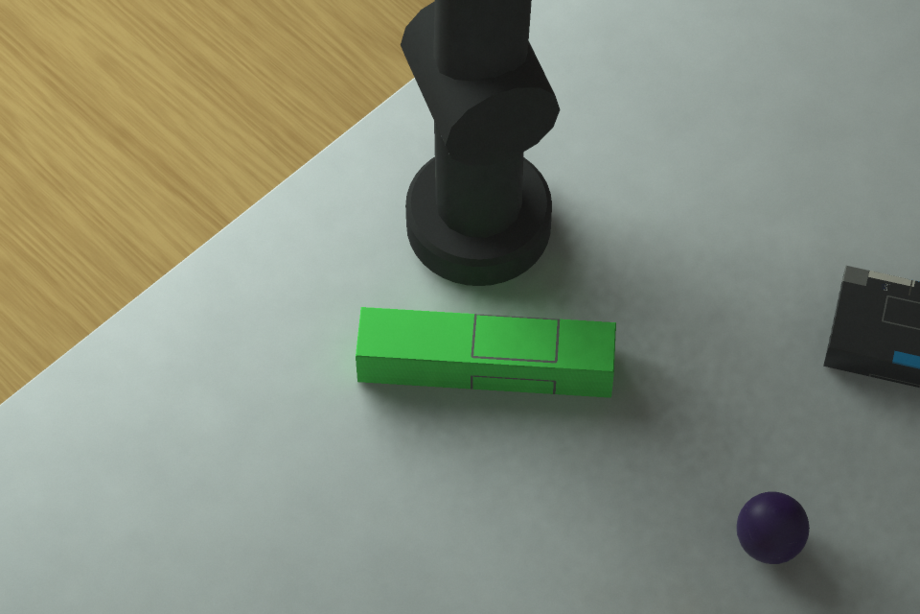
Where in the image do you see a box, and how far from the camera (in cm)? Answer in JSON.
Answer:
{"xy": [486, 352], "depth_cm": 174.3}

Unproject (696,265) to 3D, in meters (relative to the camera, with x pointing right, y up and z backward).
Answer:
(0.178, 0.031, -1.826)

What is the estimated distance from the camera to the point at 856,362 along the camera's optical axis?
1.763m

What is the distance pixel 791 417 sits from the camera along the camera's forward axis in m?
1.759

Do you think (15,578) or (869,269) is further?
(869,269)

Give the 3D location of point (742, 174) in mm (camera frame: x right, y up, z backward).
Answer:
(217, 102, -1868)

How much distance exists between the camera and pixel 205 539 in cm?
171.0

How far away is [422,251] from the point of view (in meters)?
1.809

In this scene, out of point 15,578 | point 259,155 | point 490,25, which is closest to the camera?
point 490,25

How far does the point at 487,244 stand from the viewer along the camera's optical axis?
179.5 centimetres

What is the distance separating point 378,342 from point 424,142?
0.207 meters

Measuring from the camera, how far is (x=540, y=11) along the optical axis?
195.0cm

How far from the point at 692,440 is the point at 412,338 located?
0.704ft

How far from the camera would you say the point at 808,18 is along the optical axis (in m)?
1.945

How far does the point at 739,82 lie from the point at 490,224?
0.863ft

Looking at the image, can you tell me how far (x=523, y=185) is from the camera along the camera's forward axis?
5.975ft

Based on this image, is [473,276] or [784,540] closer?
[784,540]

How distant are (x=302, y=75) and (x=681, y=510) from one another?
3.572ft
